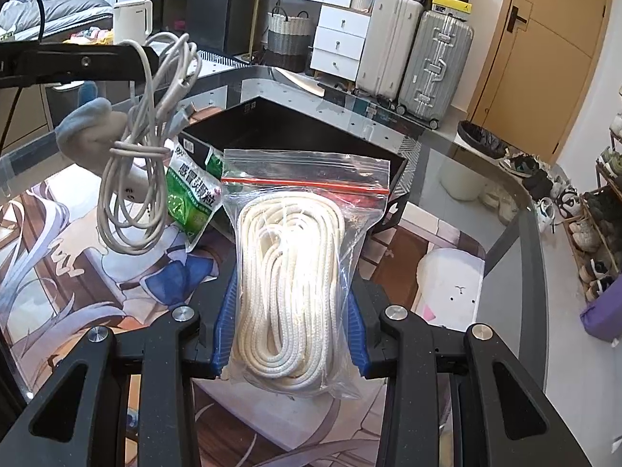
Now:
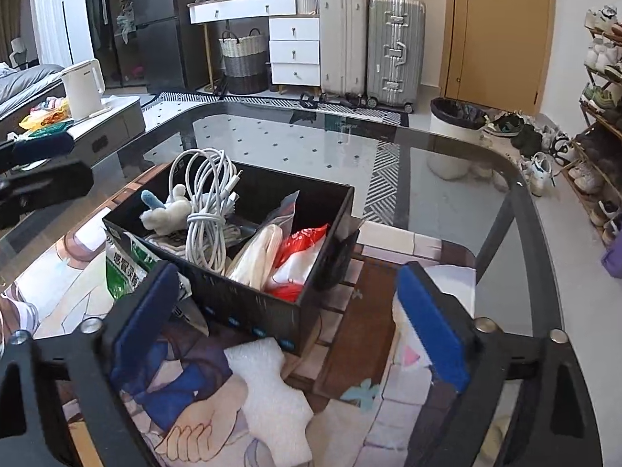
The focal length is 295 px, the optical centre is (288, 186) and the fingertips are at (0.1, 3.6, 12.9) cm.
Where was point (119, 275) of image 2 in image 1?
[181, 186]
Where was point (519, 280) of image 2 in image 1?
[515, 292]
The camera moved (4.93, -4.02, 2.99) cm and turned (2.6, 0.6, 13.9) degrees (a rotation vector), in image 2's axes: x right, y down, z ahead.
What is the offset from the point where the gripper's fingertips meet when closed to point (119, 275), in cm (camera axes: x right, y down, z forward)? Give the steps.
Match in image 1: (181, 186)
Lens distortion: too large to triangulate
Depth by eye ≈ 20.2 cm
Right of the camera ≈ -13.7 cm
Down from the camera ≈ 7.3 cm
Offset = (right, down, depth) - fingertips = (-13.7, 7.3, 20.2) - (0.1, 3.6, 12.9) = (-13.8, 3.7, 7.3) cm
Is that point where the fingertips would close? no
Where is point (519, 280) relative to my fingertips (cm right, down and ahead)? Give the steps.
Match in image 1: (515, 292)
Lens distortion: too large to triangulate
Depth by eye ≈ 22.4 cm
Right of the camera ≈ 24.0 cm
Down from the camera ≈ 9.8 cm
Offset = (right, down, depth) - fingertips = (24.0, 9.8, 22.4) - (0.1, 3.6, 12.9) = (23.9, 6.2, 9.5) cm
Is that point where the fingertips would close? no
